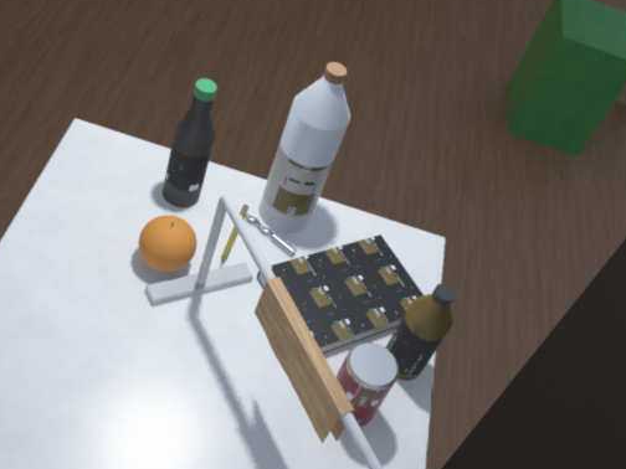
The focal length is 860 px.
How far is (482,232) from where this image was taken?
110.62 inches

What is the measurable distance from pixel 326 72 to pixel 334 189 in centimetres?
154.0

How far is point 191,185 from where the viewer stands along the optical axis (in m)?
1.36

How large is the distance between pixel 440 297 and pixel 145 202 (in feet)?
1.65

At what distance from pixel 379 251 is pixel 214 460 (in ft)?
1.50

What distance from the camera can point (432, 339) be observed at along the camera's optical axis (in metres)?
1.21

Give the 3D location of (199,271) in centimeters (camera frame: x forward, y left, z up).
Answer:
(127.5, 16.6, -5.3)

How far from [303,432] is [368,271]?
0.30 metres

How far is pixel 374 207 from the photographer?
108.26 inches

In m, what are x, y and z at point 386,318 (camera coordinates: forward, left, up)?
(1.325, -0.114, -0.129)

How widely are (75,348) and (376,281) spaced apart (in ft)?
1.53

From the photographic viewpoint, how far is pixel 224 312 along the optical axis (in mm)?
1282

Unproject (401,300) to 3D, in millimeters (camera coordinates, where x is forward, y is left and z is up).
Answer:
(1356, -140, -105)

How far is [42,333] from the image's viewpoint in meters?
1.18

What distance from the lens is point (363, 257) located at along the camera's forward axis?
139.5cm

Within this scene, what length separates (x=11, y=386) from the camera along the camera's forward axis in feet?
3.68

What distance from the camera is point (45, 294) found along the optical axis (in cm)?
122.3

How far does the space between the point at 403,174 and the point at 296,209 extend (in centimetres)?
156.3
